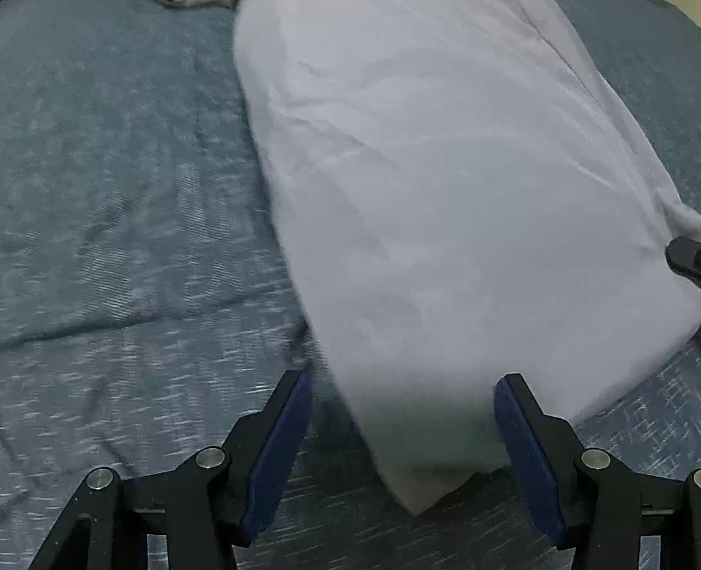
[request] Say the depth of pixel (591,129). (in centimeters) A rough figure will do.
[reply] 18cm.
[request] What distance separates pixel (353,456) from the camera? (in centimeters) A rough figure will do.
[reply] 16cm.
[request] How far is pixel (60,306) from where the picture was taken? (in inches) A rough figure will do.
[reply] 7in.
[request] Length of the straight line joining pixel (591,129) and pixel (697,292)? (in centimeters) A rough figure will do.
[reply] 11cm.
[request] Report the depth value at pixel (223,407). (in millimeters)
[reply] 159mm.
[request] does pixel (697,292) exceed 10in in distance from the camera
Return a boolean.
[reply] False
